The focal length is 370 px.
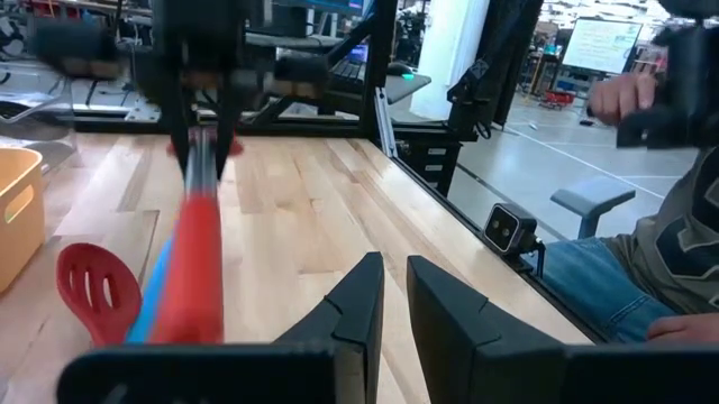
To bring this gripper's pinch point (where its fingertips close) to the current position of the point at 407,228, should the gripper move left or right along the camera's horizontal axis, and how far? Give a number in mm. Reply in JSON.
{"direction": "right", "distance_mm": 45}

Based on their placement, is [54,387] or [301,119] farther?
[301,119]

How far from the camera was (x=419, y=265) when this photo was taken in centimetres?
9.6

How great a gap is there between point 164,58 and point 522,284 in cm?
37.8

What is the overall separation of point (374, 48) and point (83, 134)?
1.679 feet

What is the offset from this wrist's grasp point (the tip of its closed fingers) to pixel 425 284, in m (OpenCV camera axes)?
(0.005, -0.001, -0.024)

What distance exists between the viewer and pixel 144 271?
12.38 inches

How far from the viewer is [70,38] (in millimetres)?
220

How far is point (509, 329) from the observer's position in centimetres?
6.2

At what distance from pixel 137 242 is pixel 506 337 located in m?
0.374

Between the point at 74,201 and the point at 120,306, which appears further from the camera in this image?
the point at 74,201

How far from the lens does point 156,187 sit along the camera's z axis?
0.450 metres

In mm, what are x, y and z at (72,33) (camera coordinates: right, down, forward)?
(-178, -106, 220)

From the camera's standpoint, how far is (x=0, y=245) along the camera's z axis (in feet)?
0.815

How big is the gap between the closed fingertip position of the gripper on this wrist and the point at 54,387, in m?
0.235

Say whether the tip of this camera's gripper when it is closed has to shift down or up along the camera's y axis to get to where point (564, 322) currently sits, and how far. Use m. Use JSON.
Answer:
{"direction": "down", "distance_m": 0.089}

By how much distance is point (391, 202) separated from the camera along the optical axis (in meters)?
0.508

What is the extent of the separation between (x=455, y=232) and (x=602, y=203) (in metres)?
0.272

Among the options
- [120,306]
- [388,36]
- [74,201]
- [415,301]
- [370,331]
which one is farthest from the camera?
[388,36]

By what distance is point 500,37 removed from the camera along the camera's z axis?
735mm

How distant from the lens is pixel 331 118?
771 mm

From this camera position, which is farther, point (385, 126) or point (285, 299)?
point (385, 126)

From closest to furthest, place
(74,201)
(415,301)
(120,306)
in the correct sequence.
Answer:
(415,301) < (120,306) < (74,201)

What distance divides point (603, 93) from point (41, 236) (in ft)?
1.900

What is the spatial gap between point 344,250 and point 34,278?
0.261 m

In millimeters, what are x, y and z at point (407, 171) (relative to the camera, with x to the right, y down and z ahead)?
(77, -60, 628)

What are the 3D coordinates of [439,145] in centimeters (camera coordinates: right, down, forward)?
(17.1, -13.5, 80.9)
